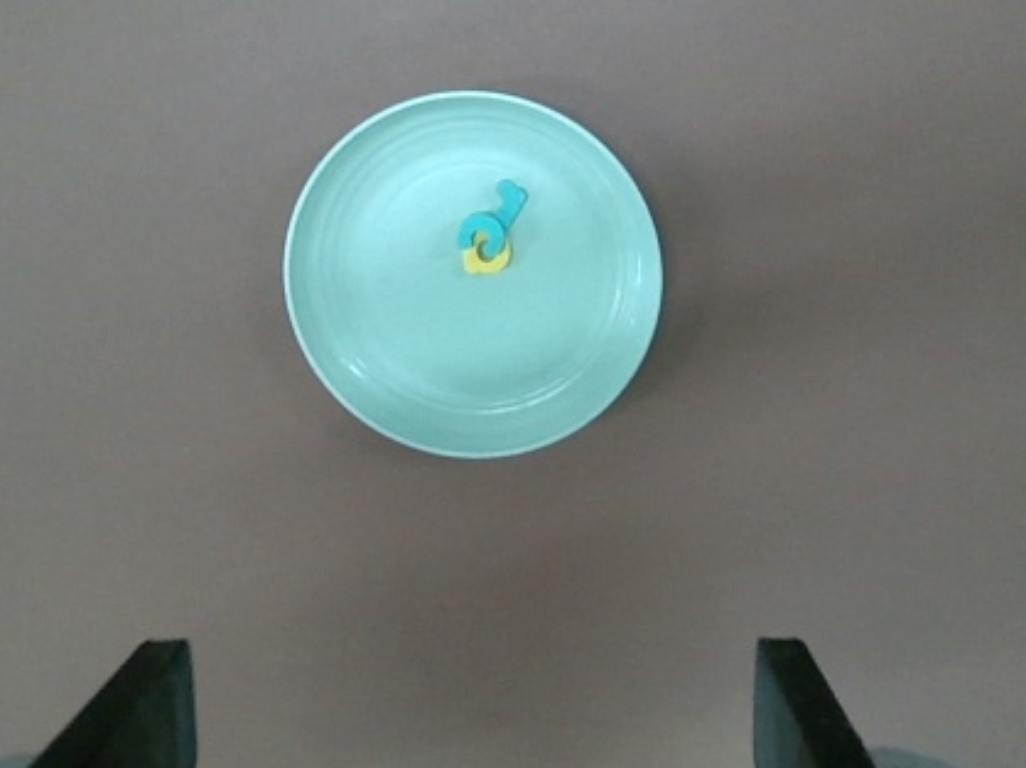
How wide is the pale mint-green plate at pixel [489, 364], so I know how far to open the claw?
7.8 inches.
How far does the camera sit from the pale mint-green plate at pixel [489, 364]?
20.7 inches.
